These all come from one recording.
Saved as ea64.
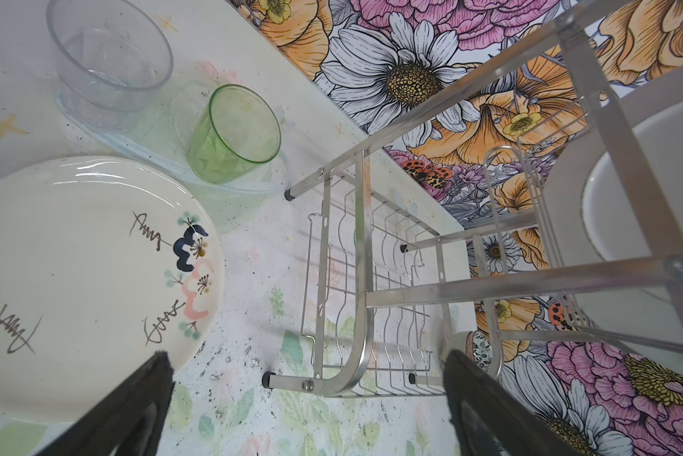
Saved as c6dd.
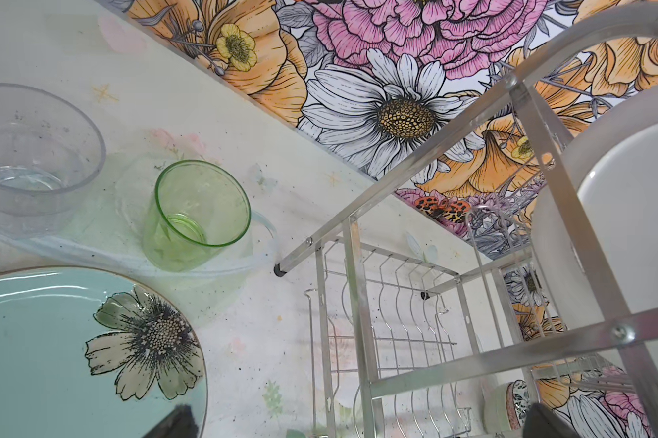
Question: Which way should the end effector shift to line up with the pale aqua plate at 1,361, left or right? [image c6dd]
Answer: left

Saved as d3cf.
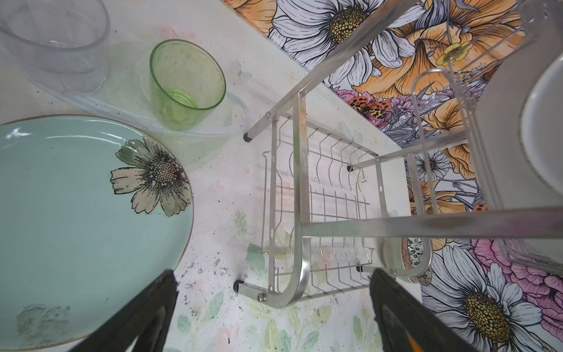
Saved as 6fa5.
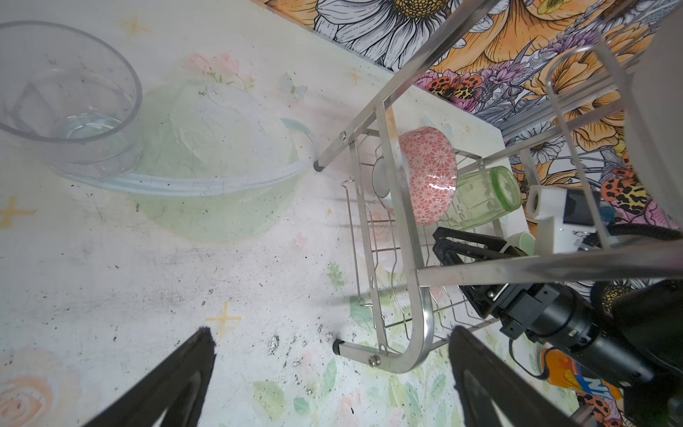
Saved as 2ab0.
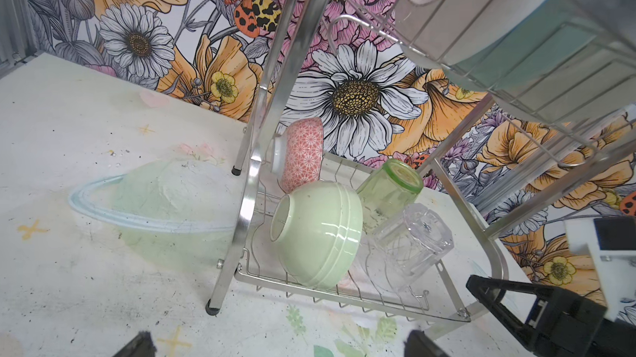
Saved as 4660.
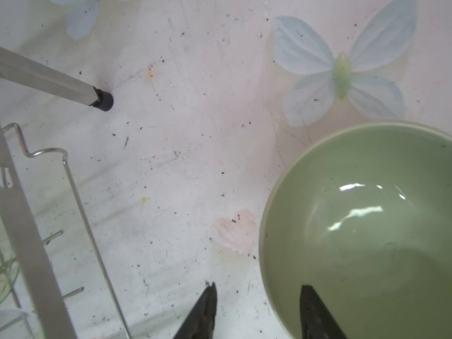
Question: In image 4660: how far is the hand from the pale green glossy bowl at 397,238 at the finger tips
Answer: 9.9 centimetres

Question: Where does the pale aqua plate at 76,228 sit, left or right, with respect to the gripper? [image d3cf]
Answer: left

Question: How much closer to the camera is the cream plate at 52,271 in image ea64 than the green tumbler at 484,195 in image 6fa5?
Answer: 10.8 centimetres

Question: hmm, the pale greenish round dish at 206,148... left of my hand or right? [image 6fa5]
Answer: left

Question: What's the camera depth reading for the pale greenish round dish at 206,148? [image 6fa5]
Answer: 28.0 centimetres

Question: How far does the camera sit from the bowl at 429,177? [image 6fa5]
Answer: 25.5 centimetres

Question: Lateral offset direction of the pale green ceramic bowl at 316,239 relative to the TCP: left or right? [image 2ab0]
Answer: right

